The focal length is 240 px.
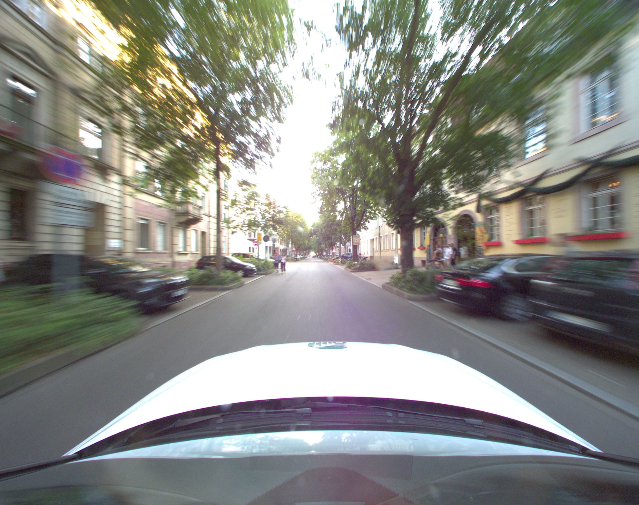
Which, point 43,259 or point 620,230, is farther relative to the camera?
point 620,230

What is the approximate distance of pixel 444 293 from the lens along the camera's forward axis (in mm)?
5935

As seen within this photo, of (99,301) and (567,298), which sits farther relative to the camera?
(99,301)

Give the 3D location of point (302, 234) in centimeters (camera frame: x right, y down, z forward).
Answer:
(-452, -335, 4965)

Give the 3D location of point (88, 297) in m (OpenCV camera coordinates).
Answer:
(-4.27, 0.83, 4.33)

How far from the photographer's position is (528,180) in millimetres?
10675

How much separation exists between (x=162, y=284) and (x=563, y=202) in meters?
13.9

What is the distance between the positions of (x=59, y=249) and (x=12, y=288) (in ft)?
23.0

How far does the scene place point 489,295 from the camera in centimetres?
503

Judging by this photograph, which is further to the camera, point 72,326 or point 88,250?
point 88,250

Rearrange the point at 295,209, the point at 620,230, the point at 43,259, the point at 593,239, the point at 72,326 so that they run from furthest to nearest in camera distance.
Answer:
the point at 295,209
the point at 593,239
the point at 620,230
the point at 43,259
the point at 72,326

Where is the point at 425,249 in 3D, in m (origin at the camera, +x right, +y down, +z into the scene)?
(8.73, -0.12, 20.49)

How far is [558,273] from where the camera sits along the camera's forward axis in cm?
383

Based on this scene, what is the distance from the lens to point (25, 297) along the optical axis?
4.50 metres

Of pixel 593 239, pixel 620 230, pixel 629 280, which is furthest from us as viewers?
pixel 593 239

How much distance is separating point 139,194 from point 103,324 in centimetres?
954

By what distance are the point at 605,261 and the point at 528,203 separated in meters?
9.64

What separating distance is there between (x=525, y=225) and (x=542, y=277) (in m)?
9.24

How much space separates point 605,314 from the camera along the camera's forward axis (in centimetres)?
302

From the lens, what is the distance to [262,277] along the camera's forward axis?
1662 centimetres

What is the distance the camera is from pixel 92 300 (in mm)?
4234

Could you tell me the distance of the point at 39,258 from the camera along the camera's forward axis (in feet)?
19.2

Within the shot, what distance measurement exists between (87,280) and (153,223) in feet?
39.0
